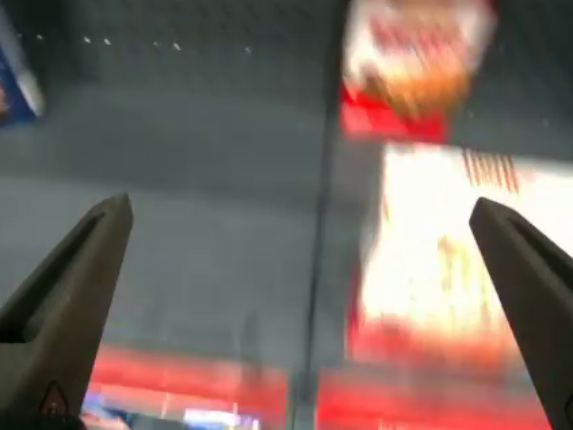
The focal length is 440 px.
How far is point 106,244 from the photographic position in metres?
0.10

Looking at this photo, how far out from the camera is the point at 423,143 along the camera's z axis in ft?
1.46

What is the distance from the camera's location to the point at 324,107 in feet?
1.51

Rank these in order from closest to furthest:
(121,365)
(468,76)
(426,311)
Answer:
(426,311) → (121,365) → (468,76)

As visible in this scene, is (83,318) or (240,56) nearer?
(83,318)

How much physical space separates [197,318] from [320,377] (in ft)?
0.32

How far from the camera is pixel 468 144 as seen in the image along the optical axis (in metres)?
0.43

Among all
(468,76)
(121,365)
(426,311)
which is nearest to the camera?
(426,311)

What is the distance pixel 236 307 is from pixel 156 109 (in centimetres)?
24.4

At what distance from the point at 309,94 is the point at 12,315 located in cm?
42.7

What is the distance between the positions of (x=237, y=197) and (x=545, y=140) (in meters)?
0.30

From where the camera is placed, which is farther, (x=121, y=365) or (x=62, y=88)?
(x=62, y=88)

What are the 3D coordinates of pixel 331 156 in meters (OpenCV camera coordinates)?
(0.041, -0.054, 0.417)

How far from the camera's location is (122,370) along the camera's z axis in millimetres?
302

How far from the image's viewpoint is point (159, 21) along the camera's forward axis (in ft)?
1.56

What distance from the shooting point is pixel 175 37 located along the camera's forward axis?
0.49m

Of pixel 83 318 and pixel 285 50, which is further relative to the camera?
pixel 285 50

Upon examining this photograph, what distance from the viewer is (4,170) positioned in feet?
1.33

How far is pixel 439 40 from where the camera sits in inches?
15.71

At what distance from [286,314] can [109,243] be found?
227 millimetres

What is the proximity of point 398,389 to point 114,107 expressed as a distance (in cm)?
37.9

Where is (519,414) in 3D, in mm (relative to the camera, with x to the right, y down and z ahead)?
(148, 127, 282)

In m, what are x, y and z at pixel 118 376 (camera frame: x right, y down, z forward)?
(-0.118, 0.113, 0.304)
